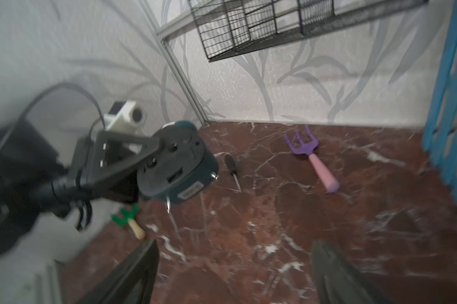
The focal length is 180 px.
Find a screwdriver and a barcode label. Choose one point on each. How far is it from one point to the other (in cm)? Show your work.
Screwdriver: at (229, 160), depth ≈ 56.5 cm
Barcode label: at (196, 187), depth ≈ 22.0 cm
Gap across the image ≈ 3.2 cm
Depth gap = 56.5 - 22.0 = 34.5 cm
Straight-line distance = √(gap across the image² + depth gap²) = √(3.2² + 34.5²) = 34.6 cm
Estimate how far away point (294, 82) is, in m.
0.562
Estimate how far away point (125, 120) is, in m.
0.278
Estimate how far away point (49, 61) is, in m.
0.536
